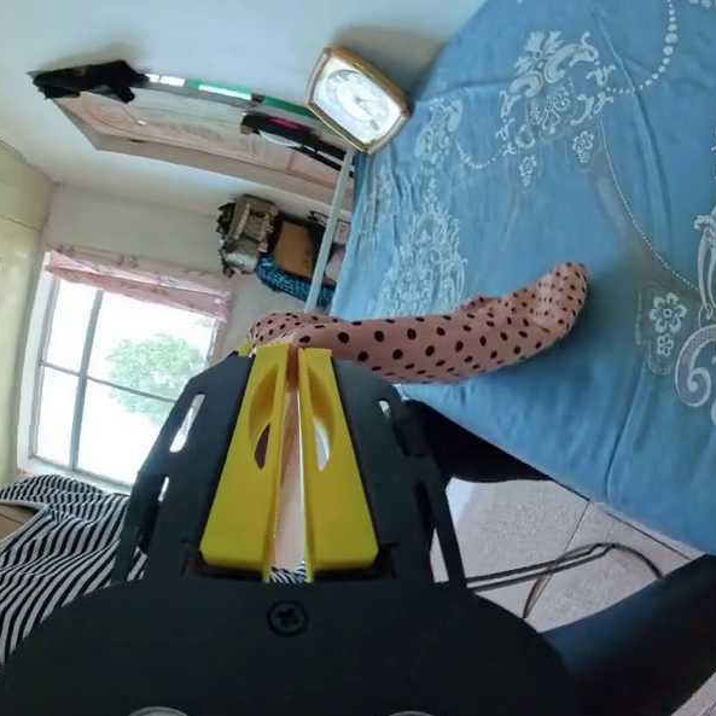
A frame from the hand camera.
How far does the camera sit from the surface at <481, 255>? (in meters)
0.72 m.
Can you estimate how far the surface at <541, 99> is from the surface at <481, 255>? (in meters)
0.38 m.
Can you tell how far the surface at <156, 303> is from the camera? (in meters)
3.73 m.
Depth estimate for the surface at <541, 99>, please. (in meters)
0.56 m.
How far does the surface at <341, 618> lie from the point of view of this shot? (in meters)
0.05 m.
